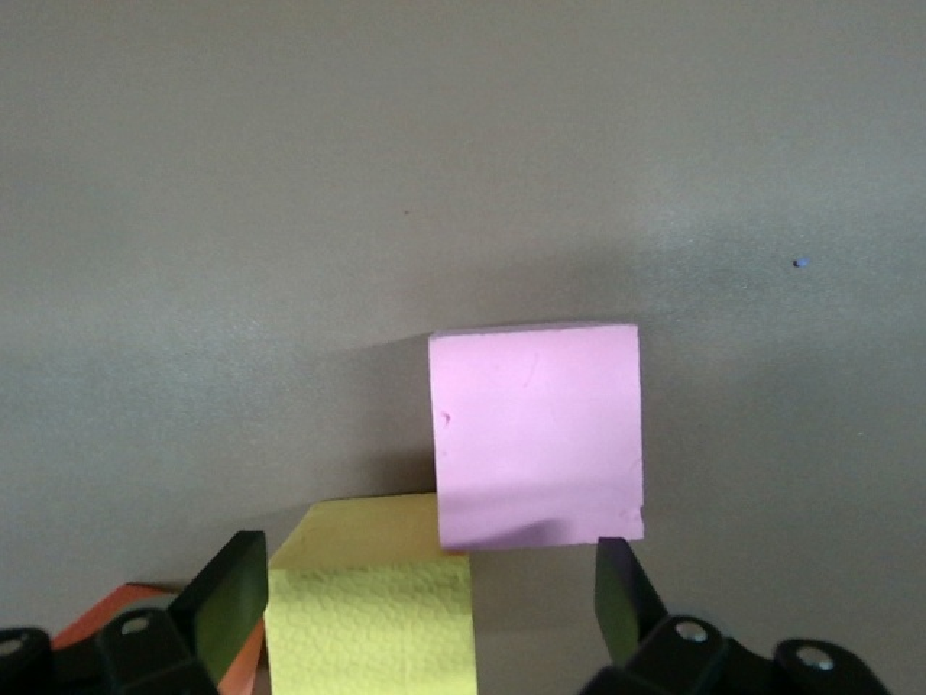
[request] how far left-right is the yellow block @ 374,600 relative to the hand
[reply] 0.6 inches left.
